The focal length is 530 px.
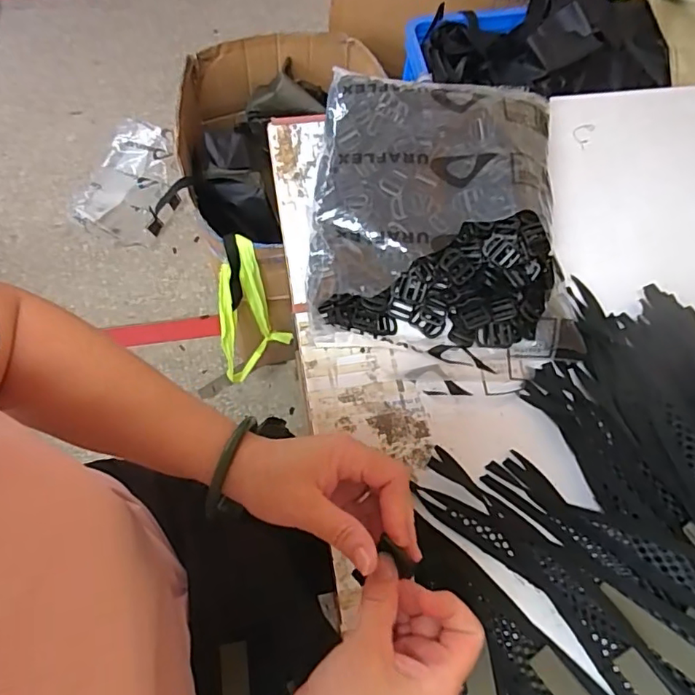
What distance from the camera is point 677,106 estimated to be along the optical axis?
70.9 cm

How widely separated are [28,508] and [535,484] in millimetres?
394

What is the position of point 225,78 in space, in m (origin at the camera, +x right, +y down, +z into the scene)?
(-0.253, -0.559, 1.100)

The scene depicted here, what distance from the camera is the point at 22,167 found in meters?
1.464

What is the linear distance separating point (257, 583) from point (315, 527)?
0.162m

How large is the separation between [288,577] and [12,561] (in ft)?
0.819

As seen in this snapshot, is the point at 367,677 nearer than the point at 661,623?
Yes

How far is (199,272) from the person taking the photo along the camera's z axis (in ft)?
4.607

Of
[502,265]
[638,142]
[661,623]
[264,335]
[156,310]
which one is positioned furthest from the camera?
[156,310]

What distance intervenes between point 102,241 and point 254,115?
559 millimetres

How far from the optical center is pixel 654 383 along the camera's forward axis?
49.9 cm

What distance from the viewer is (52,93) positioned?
155.6cm

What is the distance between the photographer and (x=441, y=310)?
1.800ft

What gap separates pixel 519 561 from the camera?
0.458 metres

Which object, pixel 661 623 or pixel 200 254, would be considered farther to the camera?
pixel 200 254

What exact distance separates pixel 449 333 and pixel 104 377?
0.321 metres

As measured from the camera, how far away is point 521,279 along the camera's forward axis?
54.9 centimetres

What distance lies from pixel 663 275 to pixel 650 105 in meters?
0.271

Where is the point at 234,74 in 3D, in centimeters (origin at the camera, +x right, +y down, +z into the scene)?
(-23.4, -56.4, 109.6)

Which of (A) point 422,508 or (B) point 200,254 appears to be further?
(B) point 200,254

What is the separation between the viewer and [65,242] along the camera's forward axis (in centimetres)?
139.5

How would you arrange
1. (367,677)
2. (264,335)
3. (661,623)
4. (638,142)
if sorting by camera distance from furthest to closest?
(264,335) → (638,142) → (661,623) → (367,677)

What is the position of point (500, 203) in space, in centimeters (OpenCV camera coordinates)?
(16.4, -15.4, 56.6)
